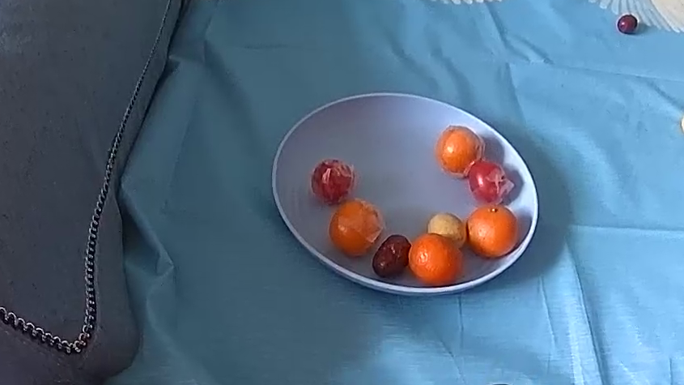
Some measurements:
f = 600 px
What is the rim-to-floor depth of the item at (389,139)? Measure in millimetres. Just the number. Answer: 21
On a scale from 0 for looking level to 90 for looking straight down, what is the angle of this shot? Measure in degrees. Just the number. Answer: 48
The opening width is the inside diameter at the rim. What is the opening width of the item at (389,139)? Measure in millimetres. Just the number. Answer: 181
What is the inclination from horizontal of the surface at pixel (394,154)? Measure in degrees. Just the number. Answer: 7
